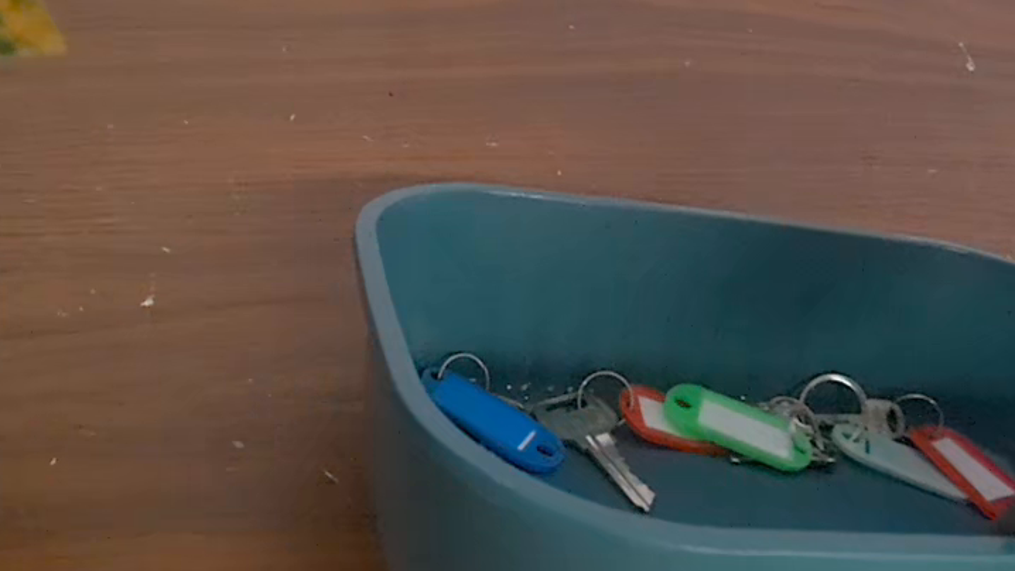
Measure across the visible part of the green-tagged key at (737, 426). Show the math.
True size ≈ 4.6 cm
Edge pixels: (664, 402), (811, 452)
Apparent size = √((811 − 664)² + (452 − 402)²) = 155 px
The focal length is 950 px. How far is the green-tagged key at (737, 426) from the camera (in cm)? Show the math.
Depth = focal length × true size / apparent size = 950 × 4.6 / 155 = 28.2 cm
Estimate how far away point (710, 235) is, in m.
0.29
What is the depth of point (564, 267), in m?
0.29
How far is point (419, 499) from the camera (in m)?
0.18
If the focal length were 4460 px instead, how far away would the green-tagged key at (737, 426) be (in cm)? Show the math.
Depth = focal length × true size / apparent size = 4460 × 4.6 / 155 = 132.4 cm
